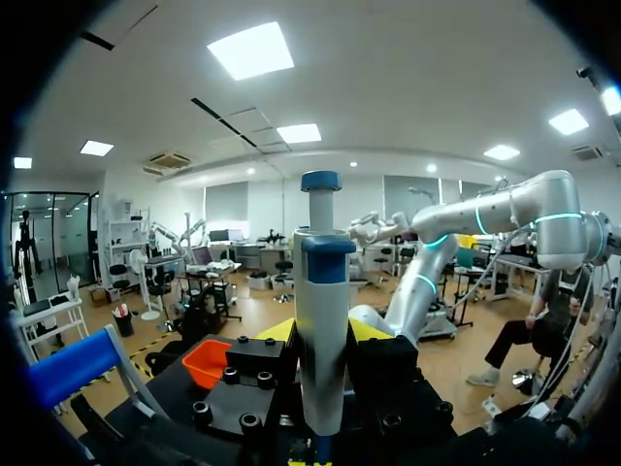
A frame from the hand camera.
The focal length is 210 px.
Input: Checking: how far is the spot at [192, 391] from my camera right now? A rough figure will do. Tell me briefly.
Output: Close to 0.4 m.
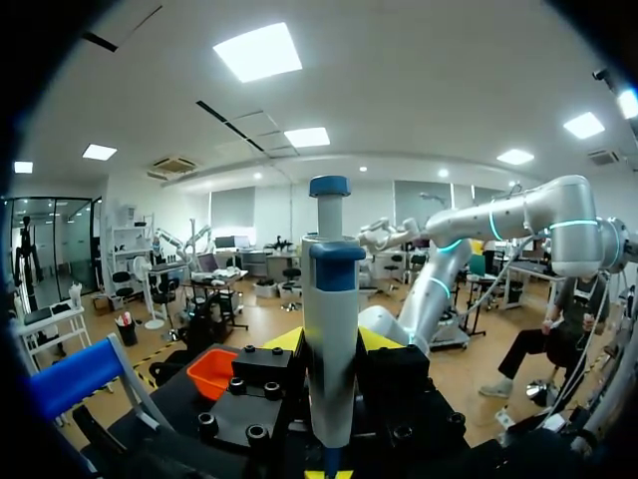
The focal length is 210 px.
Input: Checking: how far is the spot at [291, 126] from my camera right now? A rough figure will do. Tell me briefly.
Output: Close to 2.5 m.
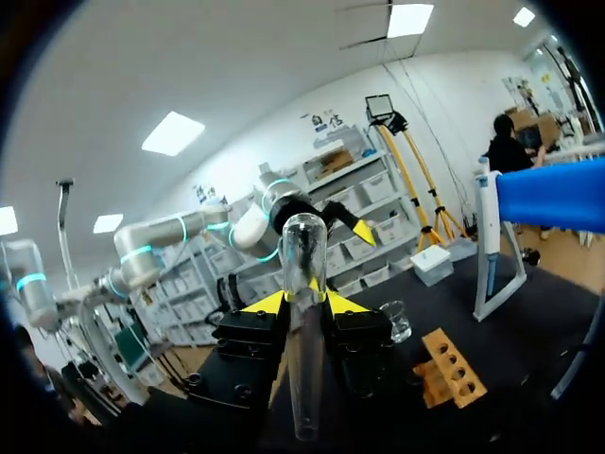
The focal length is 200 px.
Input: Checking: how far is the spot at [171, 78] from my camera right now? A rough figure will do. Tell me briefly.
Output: Close to 1.1 m.
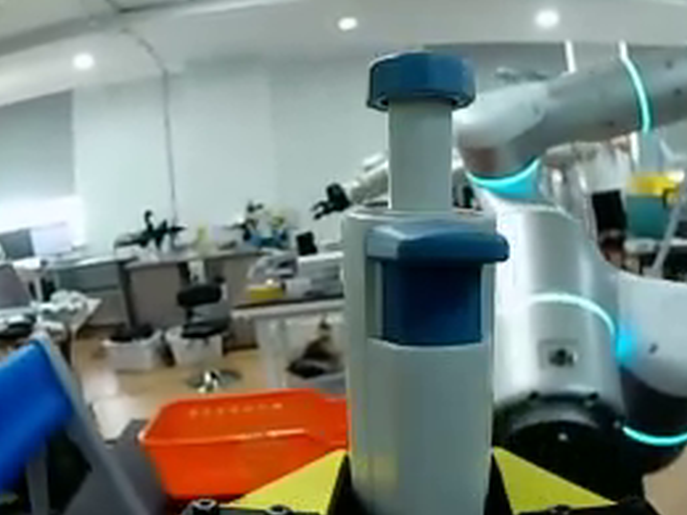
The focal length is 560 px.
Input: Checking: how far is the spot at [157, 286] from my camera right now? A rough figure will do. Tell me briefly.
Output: Close to 4.2 m.
